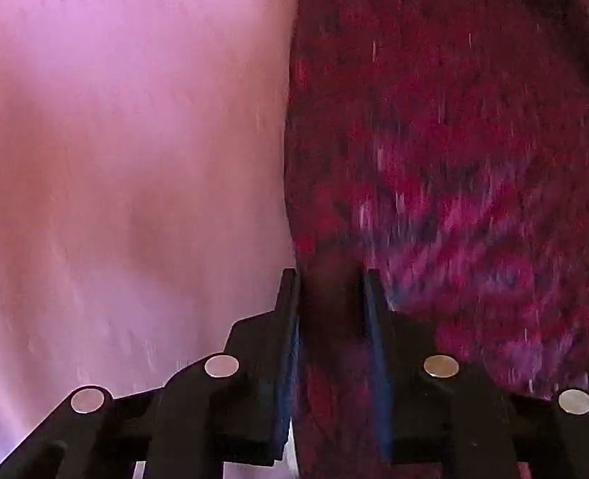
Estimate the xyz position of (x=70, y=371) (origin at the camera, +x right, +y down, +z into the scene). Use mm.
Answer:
(-60, 37, 103)

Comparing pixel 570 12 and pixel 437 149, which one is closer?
pixel 437 149

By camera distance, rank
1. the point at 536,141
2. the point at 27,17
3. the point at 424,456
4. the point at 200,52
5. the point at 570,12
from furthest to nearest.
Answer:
1. the point at 570,12
2. the point at 536,141
3. the point at 200,52
4. the point at 27,17
5. the point at 424,456

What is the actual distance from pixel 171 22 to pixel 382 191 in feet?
0.339

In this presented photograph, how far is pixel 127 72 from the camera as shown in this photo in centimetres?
13.5

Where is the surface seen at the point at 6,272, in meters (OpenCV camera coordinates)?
(-0.077, 0.012, 0.099)

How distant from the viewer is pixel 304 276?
131 mm

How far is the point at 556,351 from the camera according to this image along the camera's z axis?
0.183 m

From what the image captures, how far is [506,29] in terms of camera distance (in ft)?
0.949

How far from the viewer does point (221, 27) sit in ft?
0.532

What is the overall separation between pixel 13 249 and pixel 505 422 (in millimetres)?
120

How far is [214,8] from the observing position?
0.534 ft

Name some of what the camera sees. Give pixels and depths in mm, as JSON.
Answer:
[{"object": "red sweater", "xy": [449, 156], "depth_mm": 183}, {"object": "pink cover", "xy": [15, 99], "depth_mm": 110}]

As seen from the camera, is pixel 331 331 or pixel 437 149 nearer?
pixel 331 331

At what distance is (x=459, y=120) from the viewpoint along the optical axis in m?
0.198

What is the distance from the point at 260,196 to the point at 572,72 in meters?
0.391

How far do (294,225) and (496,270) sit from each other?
97mm

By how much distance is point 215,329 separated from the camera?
0.423ft
